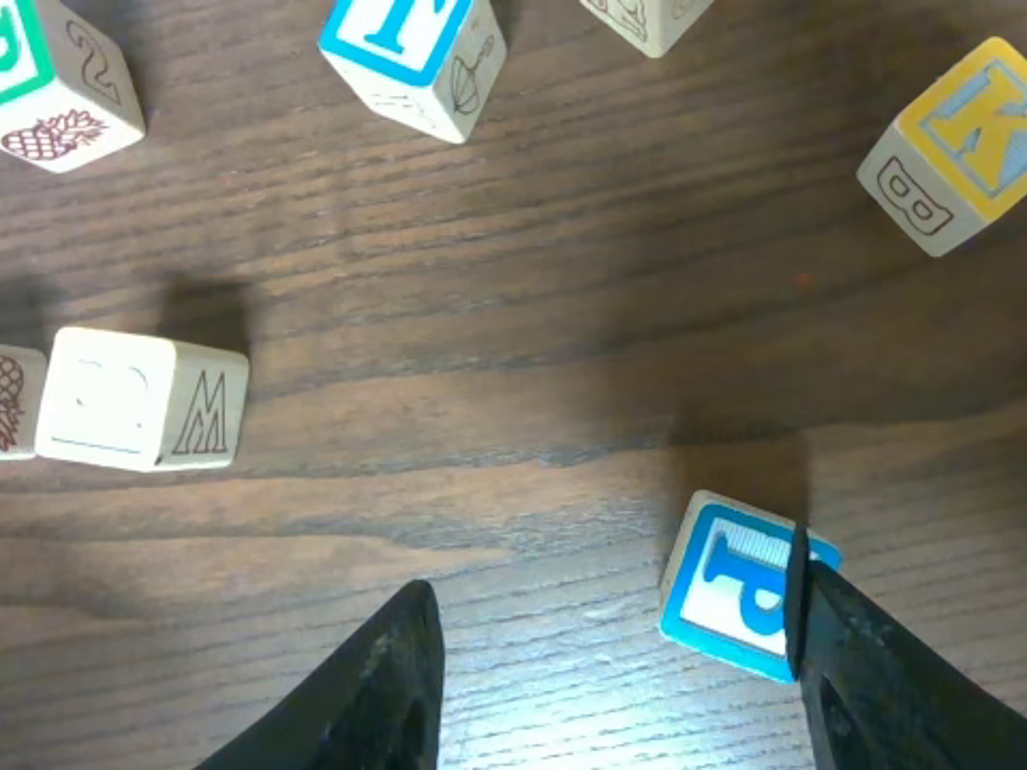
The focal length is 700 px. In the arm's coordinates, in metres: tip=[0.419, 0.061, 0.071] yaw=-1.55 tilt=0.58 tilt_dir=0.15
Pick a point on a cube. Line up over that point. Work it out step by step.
Cube: pixel (728, 559)
Spot straight below the gripper: (627, 567)
Error right in the image: about 0.022 m
Error up in the image: about 0.006 m
Image right, in the arm's axes = (cos(yaw), sin(yaw)) = (cos(-1.55), sin(-1.55)) = (0.021, -1.000)
Image up, in the arm's axes = (-sin(yaw), cos(yaw)) = (1.000, 0.021)
Move = error right * image right + error up * image up = 0.022 * (0.021, -1.000) + 0.006 * (1.000, 0.021) = (0.006, -0.022) m
Goal = tip + move = (0.419, 0.061) + (0.006, -0.022) = (0.425, 0.039) m
Distance to move = sqrt(0.006^2 + (-0.022)^2) = 0.023 m
Already lined up (within 0.02 m)? 0.023 >= 0.02, so no
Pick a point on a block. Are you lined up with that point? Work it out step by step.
Block: pixel (989, 131)
Spot straight below the gripper: (627, 567)
Error right in the image: about 0.077 m
Error up in the image: about 0.093 m
Image right, in the arm's axes = (cos(yaw), sin(yaw)) = (cos(-1.55), sin(-1.55)) = (0.021, -1.000)
Image up, in the arm's axes = (-sin(yaw), cos(yaw)) = (1.000, 0.021)
Move = error right * image right + error up * image up = 0.077 * (0.021, -1.000) + 0.093 * (1.000, 0.021) = (0.095, -0.075) m
Goal = tip + move = (0.419, 0.061) + (0.095, -0.075) = (0.514, -0.014) m
Distance to move = sqrt(0.095^2 + (-0.075)^2) = 0.121 m
Lined up (within 0.02 m)? 0.121 >= 0.02, so no
